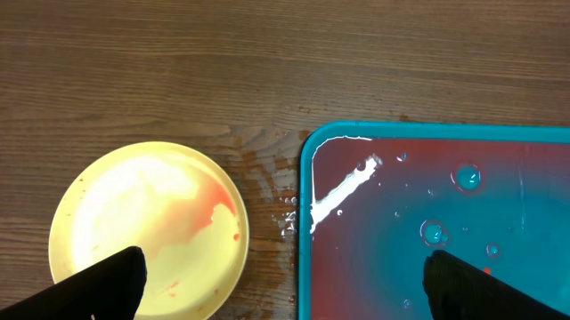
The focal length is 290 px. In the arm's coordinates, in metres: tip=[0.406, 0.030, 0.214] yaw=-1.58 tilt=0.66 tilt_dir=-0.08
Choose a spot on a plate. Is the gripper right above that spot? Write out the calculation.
Plate: pixel (153, 199)
Going straight down, the gripper lands at: (273, 233)
Gap right in the picture: about -0.126 m
Gap up in the picture: about 0.035 m
Picture right, in the arm's axes = (cos(yaw), sin(yaw)) = (cos(-1.58), sin(-1.58)) = (-0.009, -1.000)
Picture up, in the arm's axes = (-sin(yaw), cos(yaw)) = (1.000, -0.009)
Move = gap right * picture right + gap up * picture up = -0.126 * (-0.009, -1.000) + 0.035 * (1.000, -0.009) = (0.036, 0.126) m
Goal = tip + move = (0.406, 0.030) + (0.036, 0.126) = (0.442, 0.156) m
Distance to move = sqrt(0.036^2 + 0.126^2) = 0.131 m
Lined up (within 0.02 m)? 0.131 >= 0.02, so no
